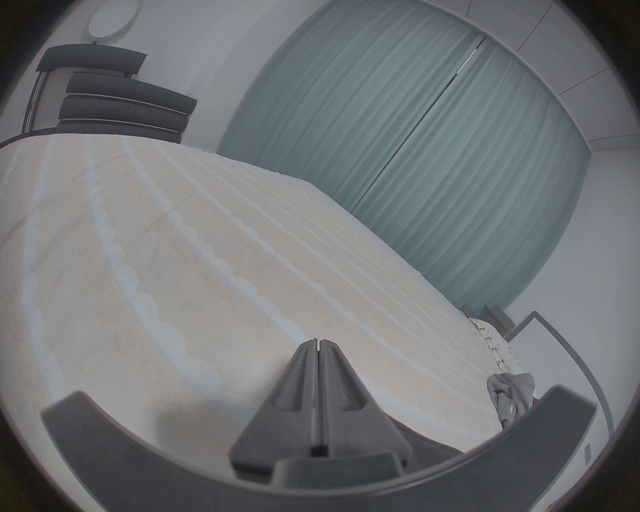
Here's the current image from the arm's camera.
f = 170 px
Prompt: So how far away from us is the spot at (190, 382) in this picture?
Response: Approx. 0.070 meters

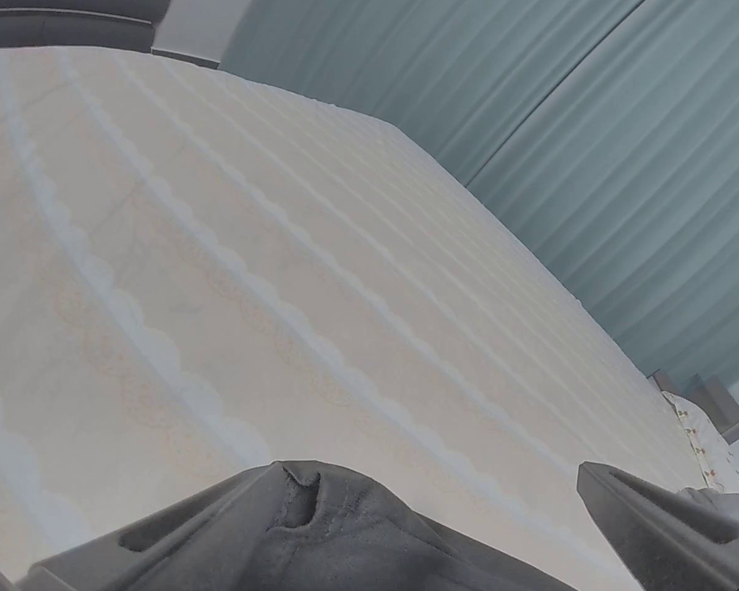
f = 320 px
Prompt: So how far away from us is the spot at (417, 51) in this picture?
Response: Approx. 1.207 meters

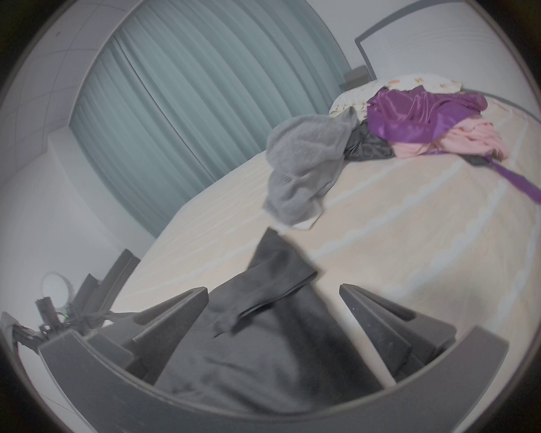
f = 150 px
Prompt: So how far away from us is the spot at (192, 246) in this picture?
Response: Approx. 0.390 meters

